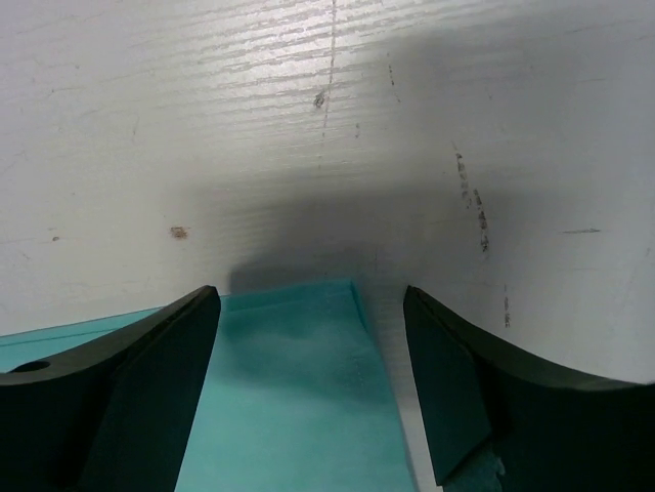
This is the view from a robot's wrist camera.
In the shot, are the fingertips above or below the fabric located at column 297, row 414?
above
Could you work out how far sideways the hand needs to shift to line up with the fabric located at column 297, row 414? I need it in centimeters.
left: 0.7cm
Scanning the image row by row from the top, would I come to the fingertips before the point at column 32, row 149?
no
